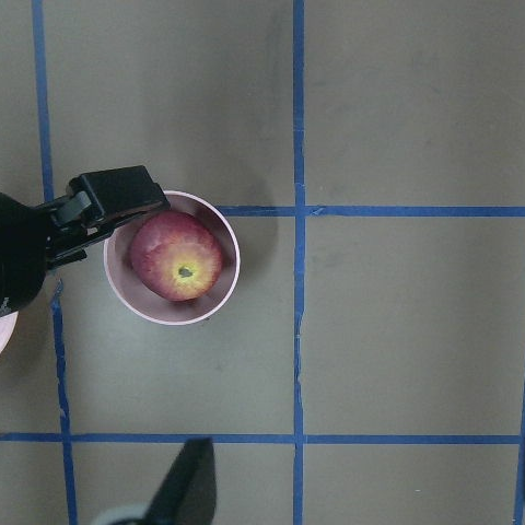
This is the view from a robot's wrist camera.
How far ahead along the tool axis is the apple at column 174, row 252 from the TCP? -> roughly 28.8cm
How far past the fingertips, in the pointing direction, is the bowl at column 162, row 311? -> roughly 31.0cm
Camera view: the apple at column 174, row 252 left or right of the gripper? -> left
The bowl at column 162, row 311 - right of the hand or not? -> no
